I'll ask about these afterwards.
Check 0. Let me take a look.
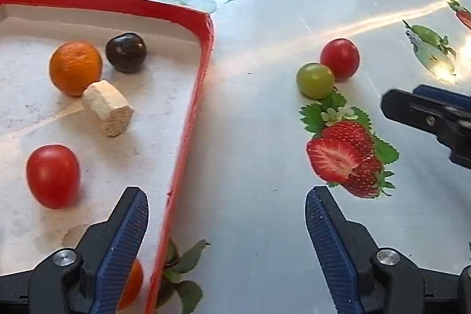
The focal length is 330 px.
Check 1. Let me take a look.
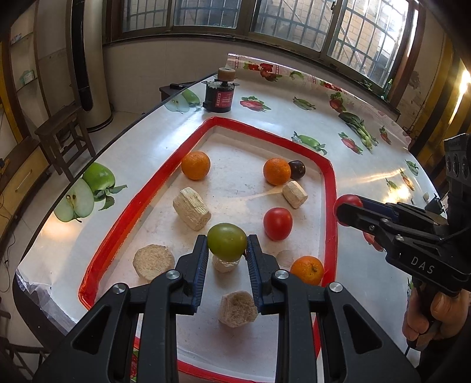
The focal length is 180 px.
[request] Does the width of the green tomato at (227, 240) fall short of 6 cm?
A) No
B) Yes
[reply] B
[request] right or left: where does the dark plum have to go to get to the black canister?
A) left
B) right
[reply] A
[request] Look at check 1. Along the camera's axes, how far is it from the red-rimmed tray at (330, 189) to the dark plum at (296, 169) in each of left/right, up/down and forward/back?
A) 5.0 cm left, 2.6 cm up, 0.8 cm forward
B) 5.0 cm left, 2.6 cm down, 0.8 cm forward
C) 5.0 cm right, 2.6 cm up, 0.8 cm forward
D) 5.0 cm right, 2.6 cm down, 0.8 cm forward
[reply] A
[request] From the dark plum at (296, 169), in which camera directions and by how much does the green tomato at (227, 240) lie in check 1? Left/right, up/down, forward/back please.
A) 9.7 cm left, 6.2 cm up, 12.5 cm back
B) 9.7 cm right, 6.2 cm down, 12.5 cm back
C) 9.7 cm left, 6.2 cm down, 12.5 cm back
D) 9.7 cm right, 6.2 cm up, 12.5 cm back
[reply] C
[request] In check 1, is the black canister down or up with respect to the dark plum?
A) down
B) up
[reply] B
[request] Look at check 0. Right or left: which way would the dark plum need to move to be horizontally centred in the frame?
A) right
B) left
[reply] A
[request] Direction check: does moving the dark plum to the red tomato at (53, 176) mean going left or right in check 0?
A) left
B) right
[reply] A
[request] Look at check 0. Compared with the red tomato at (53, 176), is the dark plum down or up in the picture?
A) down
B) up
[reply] B
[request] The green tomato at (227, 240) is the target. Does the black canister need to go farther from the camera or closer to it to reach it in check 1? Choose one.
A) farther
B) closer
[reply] B
